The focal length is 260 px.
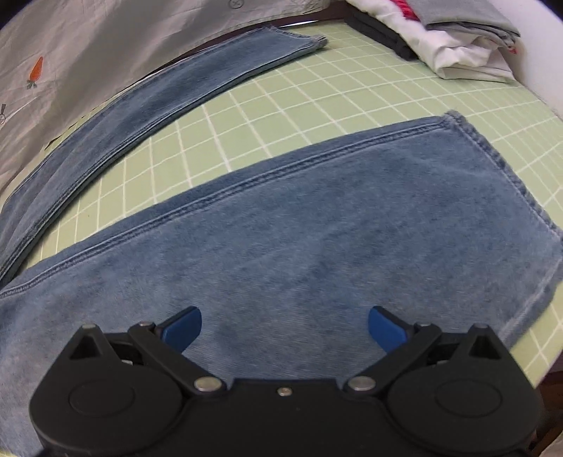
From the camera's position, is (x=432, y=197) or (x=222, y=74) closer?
(x=432, y=197)

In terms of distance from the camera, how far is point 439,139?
0.21 m

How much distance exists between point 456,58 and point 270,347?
0.41 metres

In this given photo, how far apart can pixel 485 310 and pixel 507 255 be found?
53 millimetres

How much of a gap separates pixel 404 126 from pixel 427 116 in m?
0.05

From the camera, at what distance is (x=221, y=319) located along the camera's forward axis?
0.521 feet

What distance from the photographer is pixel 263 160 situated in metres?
0.21

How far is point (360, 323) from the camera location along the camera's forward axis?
0.487ft

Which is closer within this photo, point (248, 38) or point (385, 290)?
point (385, 290)

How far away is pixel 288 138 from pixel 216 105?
0.394 ft

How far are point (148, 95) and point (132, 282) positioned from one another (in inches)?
11.52

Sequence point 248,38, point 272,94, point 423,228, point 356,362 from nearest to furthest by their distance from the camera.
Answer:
point 356,362 < point 423,228 < point 272,94 < point 248,38

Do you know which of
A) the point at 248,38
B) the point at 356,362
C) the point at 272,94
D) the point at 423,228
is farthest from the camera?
the point at 248,38

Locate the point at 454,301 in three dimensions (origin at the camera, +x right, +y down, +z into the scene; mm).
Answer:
(110, 38, 144)

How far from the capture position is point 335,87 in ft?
0.89

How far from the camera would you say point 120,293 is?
6.87 inches

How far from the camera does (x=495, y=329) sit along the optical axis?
0.13m

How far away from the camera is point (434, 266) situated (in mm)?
157

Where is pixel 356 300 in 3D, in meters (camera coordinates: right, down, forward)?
(0.043, 0.035, 0.155)

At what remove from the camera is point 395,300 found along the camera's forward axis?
5.96 inches

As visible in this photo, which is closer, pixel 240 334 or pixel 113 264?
pixel 240 334

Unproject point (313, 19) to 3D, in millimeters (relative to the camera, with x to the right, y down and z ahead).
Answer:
(58, -489, 415)

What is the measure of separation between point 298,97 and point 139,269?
9.52 inches
